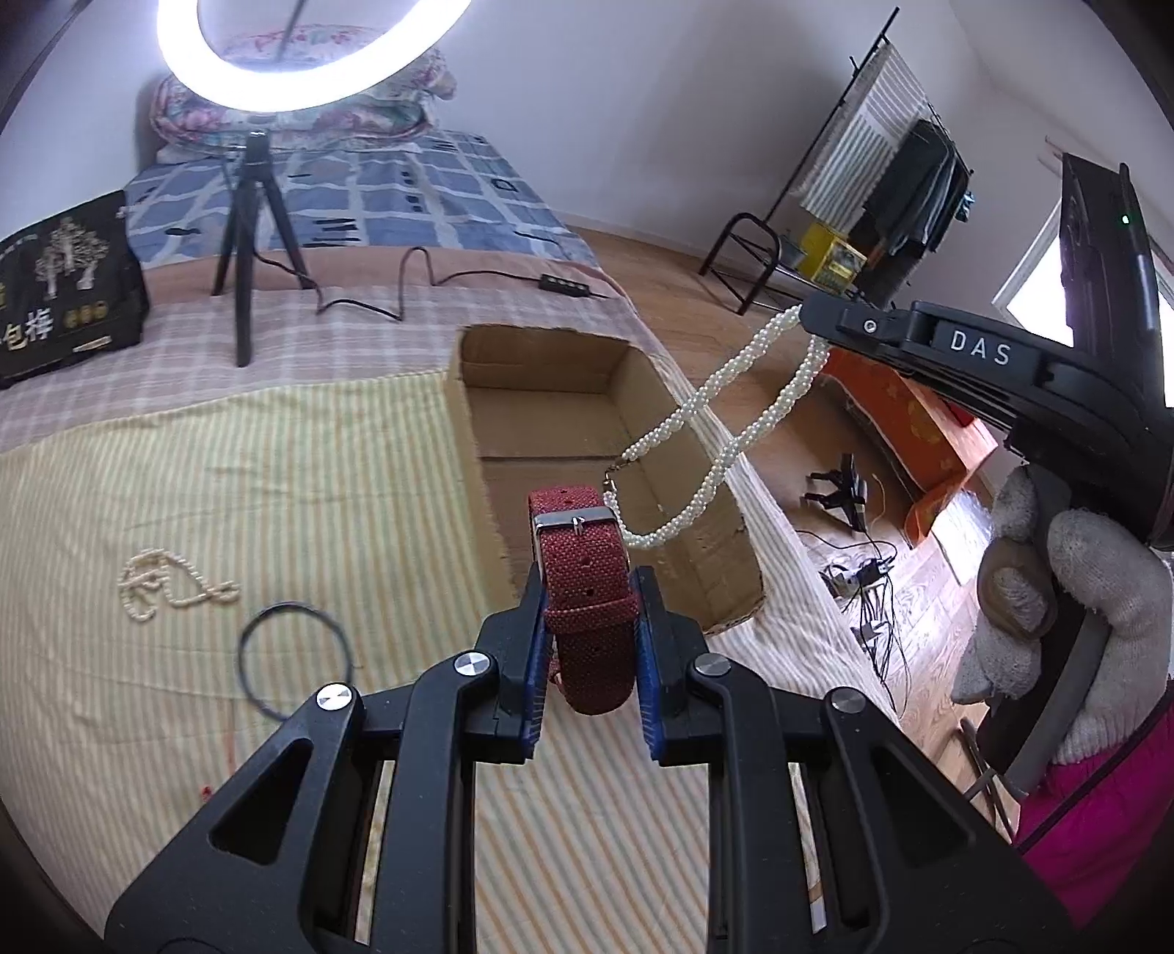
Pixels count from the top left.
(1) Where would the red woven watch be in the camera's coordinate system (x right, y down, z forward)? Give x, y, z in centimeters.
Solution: (0.1, 3.1, 9.4)
